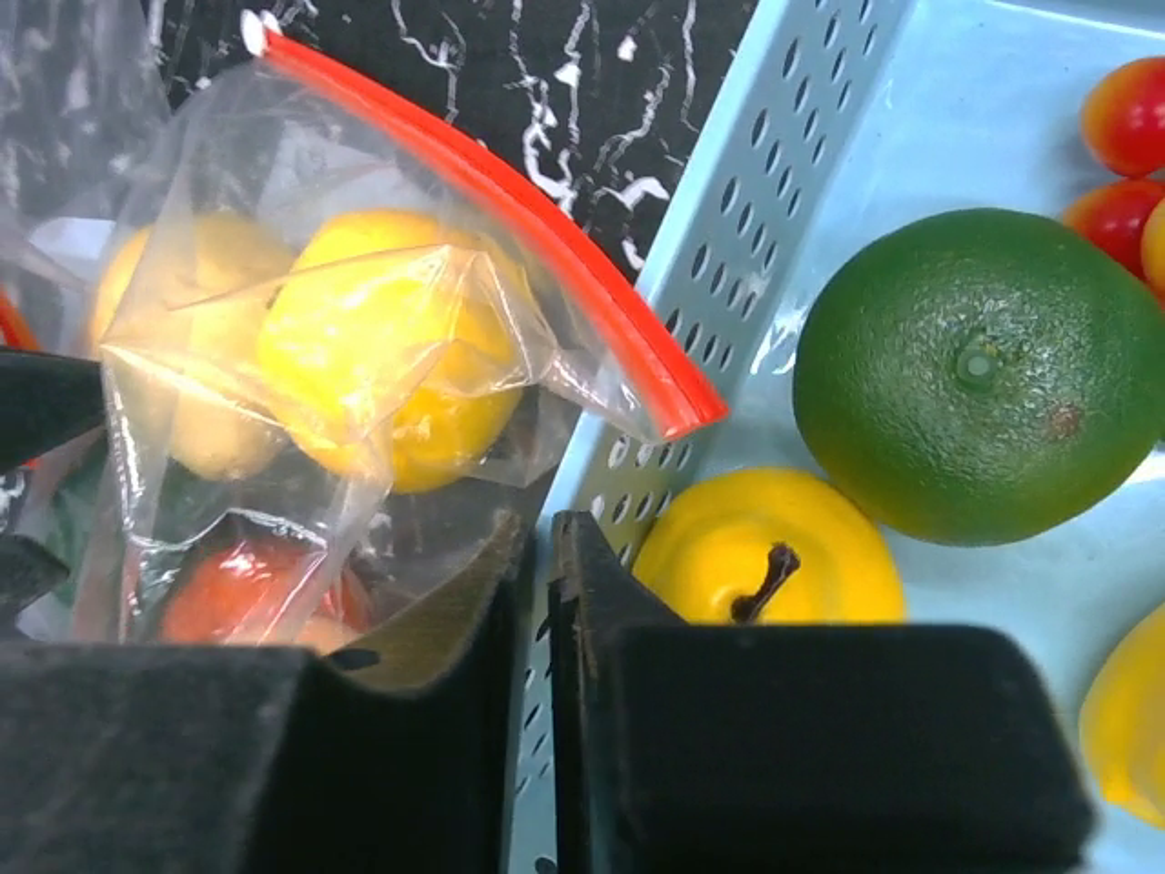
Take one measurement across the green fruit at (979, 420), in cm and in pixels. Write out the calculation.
True size: about 6.9 cm
Edge pixels: (979, 210), (979, 543)
Apparent size = 543 - 210 = 333 px
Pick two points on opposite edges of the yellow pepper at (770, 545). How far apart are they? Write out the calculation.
True size: about 6.1 cm
Edge pixels: (643, 547), (885, 544)
Apparent size = sqrt((885 - 643)^2 + (547 - 544)^2) = 242 px
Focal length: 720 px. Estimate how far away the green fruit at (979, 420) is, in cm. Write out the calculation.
Depth = focal length * true size / apparent size = 720 * 6.9 / 333 = 14.9 cm
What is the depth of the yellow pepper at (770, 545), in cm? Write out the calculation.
Depth = focal length * true size / apparent size = 720 * 6.1 / 242 = 18.1 cm
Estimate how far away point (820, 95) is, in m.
0.175
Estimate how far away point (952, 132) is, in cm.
19.7
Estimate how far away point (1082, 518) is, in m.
0.185
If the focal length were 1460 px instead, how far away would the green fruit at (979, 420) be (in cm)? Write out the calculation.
Depth = focal length * true size / apparent size = 1460 * 6.9 / 333 = 30.3 cm
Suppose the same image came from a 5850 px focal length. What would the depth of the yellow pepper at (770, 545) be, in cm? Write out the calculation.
Depth = focal length * true size / apparent size = 5850 * 6.1 / 242 = 147.5 cm
